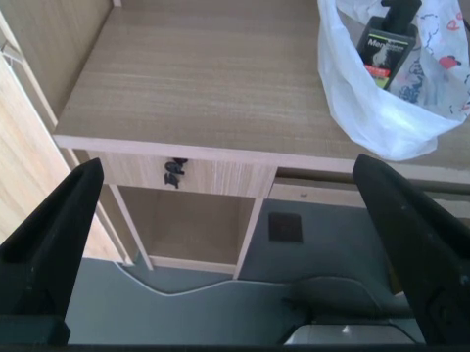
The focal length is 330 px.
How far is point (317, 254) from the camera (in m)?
1.118
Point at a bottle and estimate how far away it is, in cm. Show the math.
Position in the image: (387, 42)
Endpoints: (367, 23), (411, 50)
Size in the image = √((411 - 367)² + (50 - 23)²) = 52 px
Real size ≈ 6.6 cm
Depth = focal length · real size / size in the image = 330 · 6.6 / 52 = 41.9 cm
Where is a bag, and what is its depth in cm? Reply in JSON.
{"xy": [394, 121], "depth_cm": 37.0}
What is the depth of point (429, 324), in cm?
8.9
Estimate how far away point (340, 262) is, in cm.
110.3
